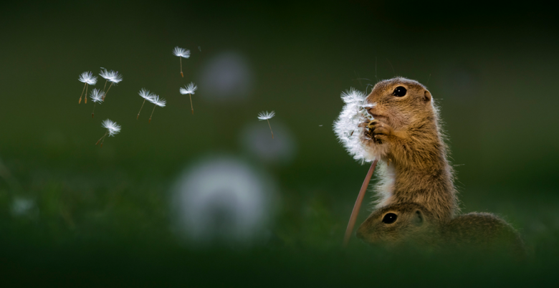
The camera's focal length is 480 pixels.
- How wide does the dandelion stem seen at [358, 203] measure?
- 3mm
